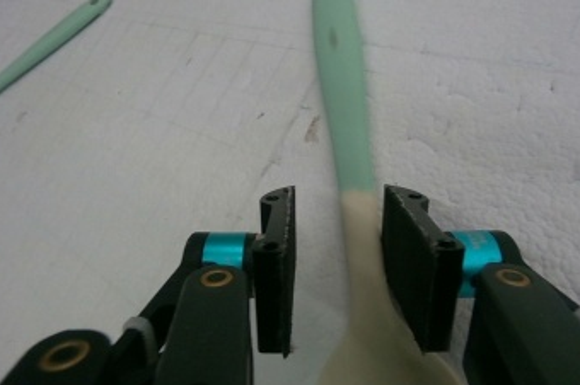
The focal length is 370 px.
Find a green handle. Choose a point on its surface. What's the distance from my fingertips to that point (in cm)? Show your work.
Where the fingertips would meet: at (331, 225), depth ≈ 11.2 cm
Green handle: at (338, 40), depth ≈ 13.8 cm
Ahead = object depth - fingertip depth = 13.8 - 11.2 = 2.6 cm
Right of the fingertips ≈ 0.5 cm
Down from the fingertips ≈ -6.8 cm
Straight-line distance = √(ahead² + right² + down²) = √(2.6² + 0.5² + (-6.8)²) = 7.3 cm
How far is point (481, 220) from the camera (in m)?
0.101
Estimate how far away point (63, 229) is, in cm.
17.1
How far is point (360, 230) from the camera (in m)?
0.102
